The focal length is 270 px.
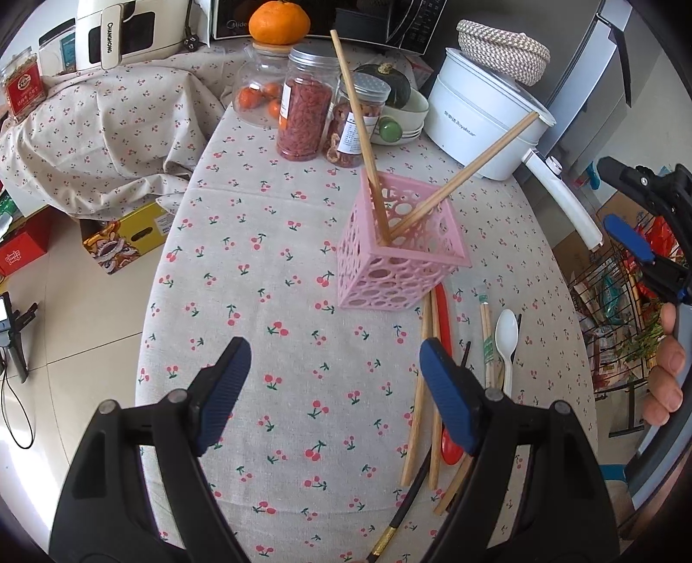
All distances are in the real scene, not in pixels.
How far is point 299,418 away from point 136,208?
0.524 meters

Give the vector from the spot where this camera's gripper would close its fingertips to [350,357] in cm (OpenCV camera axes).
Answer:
(1.4, 3.8, 8.7)

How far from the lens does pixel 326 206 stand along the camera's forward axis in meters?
0.291

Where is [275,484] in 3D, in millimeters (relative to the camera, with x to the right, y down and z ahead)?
(-44, 161, 150)

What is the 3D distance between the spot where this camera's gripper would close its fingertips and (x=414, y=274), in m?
0.086

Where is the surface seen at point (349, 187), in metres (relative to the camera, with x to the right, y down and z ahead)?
(0.019, -0.104, 0.316)

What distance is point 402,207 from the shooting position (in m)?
0.225

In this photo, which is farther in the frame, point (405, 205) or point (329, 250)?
point (329, 250)

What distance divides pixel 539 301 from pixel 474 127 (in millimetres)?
282

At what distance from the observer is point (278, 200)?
281mm

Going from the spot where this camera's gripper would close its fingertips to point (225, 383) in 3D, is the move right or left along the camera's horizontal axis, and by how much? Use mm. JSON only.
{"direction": "left", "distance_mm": 38}

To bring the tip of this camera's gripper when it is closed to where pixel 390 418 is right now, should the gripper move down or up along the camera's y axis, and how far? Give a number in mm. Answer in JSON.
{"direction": "down", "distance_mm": 88}

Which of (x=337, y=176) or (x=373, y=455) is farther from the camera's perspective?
(x=337, y=176)

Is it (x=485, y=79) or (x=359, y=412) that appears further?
(x=485, y=79)

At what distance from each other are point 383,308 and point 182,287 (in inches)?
7.32

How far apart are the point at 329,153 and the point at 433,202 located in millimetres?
185

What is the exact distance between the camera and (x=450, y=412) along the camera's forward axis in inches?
2.93

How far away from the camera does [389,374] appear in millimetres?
216

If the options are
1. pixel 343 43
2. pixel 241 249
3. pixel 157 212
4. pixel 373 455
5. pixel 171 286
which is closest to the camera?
pixel 373 455

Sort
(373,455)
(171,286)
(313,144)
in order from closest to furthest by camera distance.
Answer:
(373,455) → (171,286) → (313,144)

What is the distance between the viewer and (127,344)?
1.398 ft

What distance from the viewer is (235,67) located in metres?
0.346

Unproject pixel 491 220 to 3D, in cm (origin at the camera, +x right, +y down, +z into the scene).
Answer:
(24.6, -8.1, 35.9)

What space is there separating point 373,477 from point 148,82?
1.947 feet

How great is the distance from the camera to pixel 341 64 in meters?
0.139

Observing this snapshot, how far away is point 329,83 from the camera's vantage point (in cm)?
23.4

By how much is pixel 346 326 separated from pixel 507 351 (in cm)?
18.7
